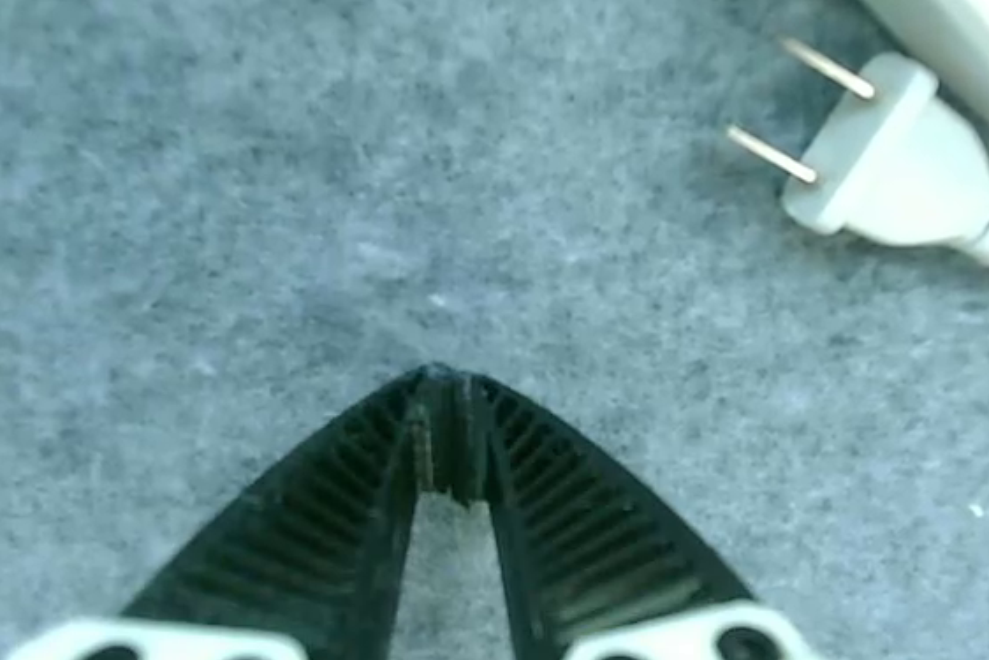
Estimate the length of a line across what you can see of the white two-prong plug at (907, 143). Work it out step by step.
Physical size ~ 2.3 cm
Opposite edges: (883, 243), (926, 69)
Size in pixels = sqrt((926 - 883)**2 + (243 - 69)**2) = 179 px
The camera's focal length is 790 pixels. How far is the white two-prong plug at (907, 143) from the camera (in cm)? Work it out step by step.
Distance = focal length * physical size / size in pixels = 790 * 2.3 / 179 = 10.2 cm
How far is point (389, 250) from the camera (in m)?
0.114
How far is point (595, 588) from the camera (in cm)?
8.3
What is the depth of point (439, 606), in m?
0.131
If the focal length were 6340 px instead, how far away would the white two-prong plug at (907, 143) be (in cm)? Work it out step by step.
Distance = focal length * physical size / size in pixels = 6340 * 2.3 / 179 = 81.5 cm
